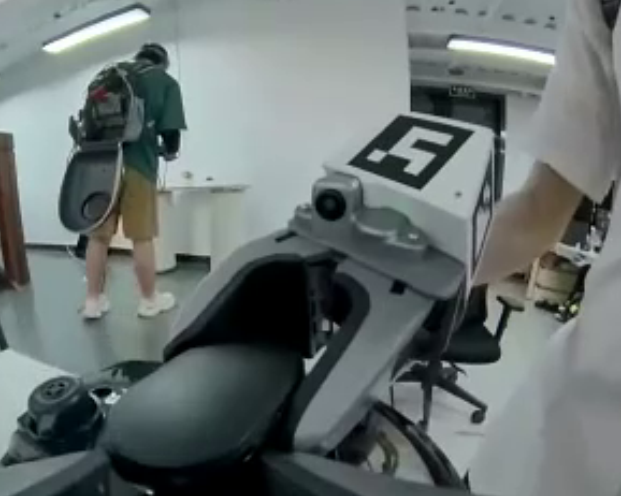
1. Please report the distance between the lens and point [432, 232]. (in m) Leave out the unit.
0.16
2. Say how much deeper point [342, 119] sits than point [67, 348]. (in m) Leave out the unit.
1.45
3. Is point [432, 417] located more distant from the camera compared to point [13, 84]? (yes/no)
No
